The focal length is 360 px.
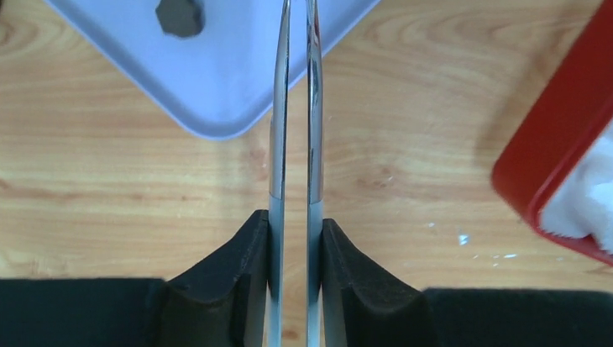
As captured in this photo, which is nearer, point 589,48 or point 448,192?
point 589,48

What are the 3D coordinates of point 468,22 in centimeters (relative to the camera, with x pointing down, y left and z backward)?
(-9.3, -9.9, -22.4)

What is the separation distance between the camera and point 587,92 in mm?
201

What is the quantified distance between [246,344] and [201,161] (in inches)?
8.01

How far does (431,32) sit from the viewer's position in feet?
0.745

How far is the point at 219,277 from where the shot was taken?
0.081m

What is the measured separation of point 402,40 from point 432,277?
0.188m

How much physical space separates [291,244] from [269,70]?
0.136m

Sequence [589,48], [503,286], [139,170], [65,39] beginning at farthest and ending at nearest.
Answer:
[503,286] > [139,170] > [65,39] > [589,48]

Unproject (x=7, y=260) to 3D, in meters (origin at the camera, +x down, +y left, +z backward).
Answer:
(0.077, 0.267, -0.312)

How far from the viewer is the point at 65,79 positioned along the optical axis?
9.73 inches

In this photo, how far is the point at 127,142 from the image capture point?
0.264m

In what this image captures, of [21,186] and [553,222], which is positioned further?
[21,186]

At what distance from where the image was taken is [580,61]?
0.215 m

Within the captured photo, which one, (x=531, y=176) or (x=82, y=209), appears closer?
(x=531, y=176)

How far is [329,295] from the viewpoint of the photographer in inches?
3.93

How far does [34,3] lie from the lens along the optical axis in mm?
229

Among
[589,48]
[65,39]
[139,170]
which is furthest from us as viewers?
[139,170]

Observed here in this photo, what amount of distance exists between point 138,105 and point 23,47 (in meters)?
0.084

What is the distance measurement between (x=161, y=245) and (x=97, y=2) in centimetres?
18.4

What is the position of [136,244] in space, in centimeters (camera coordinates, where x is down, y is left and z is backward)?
(6.0, 14.3, -29.9)

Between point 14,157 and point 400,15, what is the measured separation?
0.301m

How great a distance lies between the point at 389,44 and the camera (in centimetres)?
23.1
